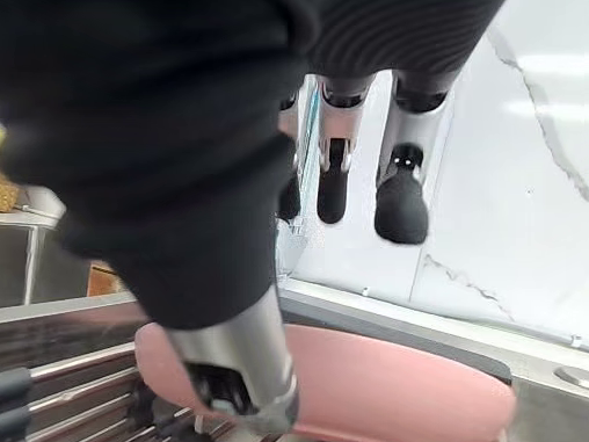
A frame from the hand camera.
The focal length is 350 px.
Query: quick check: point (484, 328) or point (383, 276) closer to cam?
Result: point (484, 328)
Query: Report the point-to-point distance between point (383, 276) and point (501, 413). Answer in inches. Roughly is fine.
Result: 11
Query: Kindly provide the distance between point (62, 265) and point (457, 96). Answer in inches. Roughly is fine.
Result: 22
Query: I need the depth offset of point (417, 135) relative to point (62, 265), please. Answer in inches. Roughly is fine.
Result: -15
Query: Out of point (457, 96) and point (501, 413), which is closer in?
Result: point (501, 413)
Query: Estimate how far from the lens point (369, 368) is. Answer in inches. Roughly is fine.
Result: 5
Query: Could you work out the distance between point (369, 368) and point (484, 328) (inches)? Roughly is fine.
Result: 11
